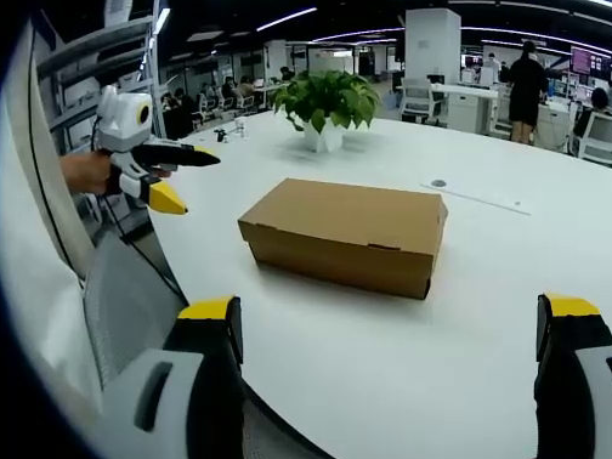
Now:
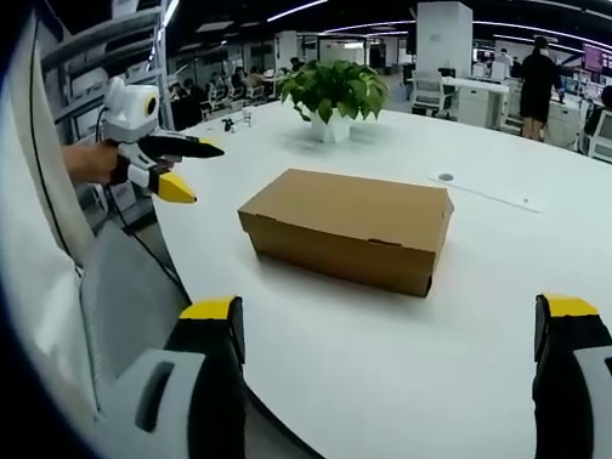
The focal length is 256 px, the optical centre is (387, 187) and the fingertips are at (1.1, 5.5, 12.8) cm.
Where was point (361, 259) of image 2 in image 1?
[360, 264]
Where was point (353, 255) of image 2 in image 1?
[353, 261]
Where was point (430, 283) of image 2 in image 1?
[429, 285]
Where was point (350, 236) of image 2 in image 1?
[349, 242]
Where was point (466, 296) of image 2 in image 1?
[464, 298]
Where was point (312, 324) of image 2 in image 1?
[314, 329]
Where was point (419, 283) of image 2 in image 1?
[418, 286]
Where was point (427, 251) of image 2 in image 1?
[425, 254]
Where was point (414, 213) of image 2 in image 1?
[410, 219]
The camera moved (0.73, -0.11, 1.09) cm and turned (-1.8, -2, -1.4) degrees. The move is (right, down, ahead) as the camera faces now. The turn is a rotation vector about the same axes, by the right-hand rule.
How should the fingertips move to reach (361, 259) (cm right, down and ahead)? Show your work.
Same point in image 1: (360, 264)
Lens distortion: small
Without the rotation = (360, 264) rotated by (1.8, 2, 1.4) degrees = (367, 255)
Disparity in x = 367 - 361 = 6 px, too small to triangulate
Estimated depth ≈ 31.7 cm
Right of the camera ≈ -3.3 cm
Down from the camera ≈ 9.2 cm
Offset = (right, down, depth) - fingertips = (-3.3, 9.2, 31.7) - (1.1, 5.5, 12.8) = (-4.4, 3.7, 18.9) cm
Between the fingers? no
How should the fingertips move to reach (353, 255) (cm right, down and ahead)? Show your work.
Same point in image 1: (353, 261)
Lens distortion: small
Without the rotation = (353, 261) rotated by (1.8, 2, 1.4) degrees = (361, 251)
Disparity in x = 361 - 353 = 8 px, too small to triangulate
Estimated depth ≈ 31.7 cm
Right of the camera ≈ -4.2 cm
Down from the camera ≈ 8.7 cm
Offset = (right, down, depth) - fingertips = (-4.2, 8.7, 31.7) - (1.1, 5.5, 12.8) = (-5.3, 3.2, 18.9) cm
Between the fingers? no
